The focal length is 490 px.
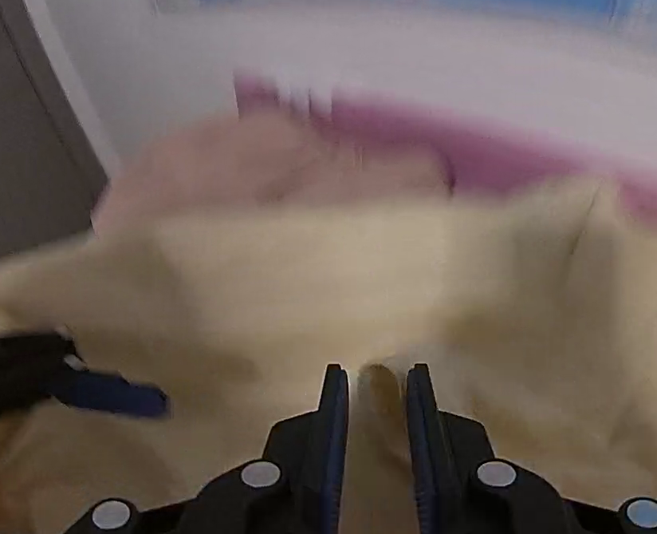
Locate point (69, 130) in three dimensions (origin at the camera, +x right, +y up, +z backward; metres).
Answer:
(-0.792, 0.408, -1.318)

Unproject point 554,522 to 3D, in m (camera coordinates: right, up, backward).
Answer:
(0.033, -0.039, -0.062)

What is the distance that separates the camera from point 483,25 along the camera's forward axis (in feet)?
1.168

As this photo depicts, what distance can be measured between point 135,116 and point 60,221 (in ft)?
1.821

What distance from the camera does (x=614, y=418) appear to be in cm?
24.0

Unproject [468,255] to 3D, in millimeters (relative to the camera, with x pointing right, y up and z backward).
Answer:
(90, 8, -309)

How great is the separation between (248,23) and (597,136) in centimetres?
43.9

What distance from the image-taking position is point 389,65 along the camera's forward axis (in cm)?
46.4

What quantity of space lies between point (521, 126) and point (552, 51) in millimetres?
85

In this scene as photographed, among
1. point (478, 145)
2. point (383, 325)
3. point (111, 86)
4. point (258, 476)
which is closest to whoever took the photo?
point (258, 476)

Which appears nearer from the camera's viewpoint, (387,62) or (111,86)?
(387,62)

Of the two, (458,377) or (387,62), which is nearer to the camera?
(458,377)

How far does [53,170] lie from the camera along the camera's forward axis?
1.332m

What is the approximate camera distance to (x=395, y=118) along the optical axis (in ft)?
1.671

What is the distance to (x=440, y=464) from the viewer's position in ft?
0.289

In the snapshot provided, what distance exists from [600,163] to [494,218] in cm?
14.2

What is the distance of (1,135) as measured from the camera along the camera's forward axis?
116.9 cm

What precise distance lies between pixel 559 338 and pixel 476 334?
5.5 cm

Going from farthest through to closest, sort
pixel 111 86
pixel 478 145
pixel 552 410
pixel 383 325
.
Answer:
pixel 111 86
pixel 478 145
pixel 383 325
pixel 552 410

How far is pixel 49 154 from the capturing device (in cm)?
130.2

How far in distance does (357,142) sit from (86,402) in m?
0.401

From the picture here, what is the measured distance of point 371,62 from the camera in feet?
1.565

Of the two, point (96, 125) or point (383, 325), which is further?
point (96, 125)
